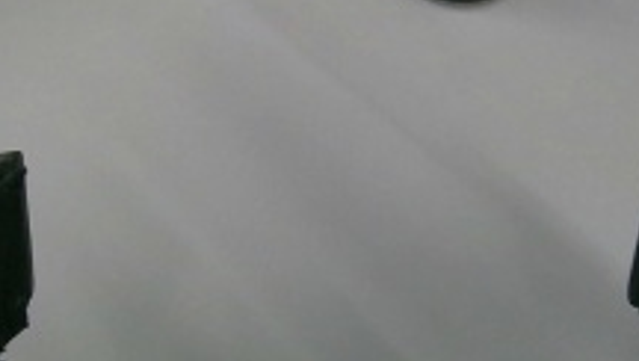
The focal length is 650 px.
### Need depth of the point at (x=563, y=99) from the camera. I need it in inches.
7.1 in

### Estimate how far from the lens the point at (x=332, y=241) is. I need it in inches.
6.1 in

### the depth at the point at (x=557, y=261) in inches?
6.2 in

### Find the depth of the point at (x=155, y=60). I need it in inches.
7.0 in

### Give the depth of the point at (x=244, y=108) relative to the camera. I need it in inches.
6.7 in

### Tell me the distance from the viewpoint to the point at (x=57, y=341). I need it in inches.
5.4 in

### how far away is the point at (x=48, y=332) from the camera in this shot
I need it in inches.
5.4 in

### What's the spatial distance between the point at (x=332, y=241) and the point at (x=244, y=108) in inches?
1.7 in

